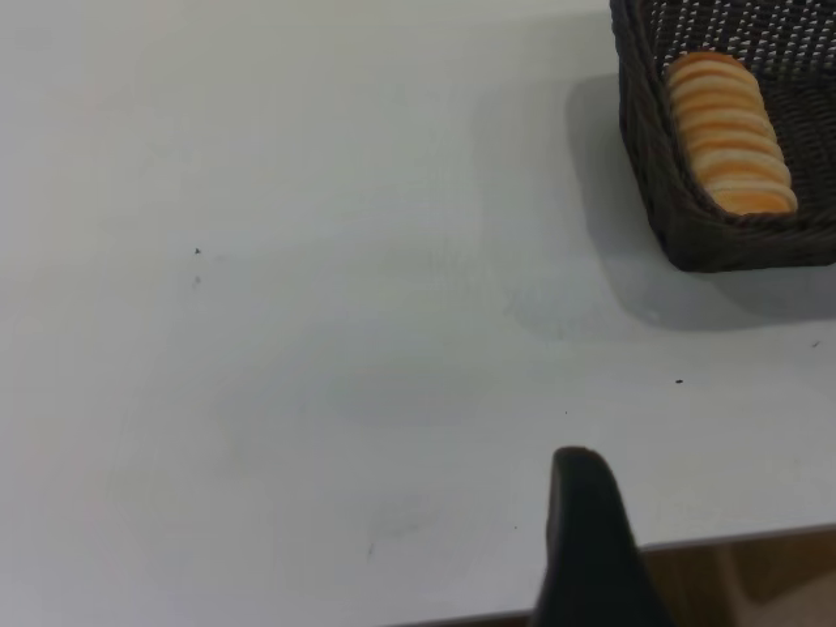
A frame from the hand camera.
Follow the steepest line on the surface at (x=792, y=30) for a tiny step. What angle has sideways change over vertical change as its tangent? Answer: About 29 deg.
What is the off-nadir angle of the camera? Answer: About 27 deg.
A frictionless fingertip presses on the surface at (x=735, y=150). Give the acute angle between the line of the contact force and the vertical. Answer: About 12 deg.
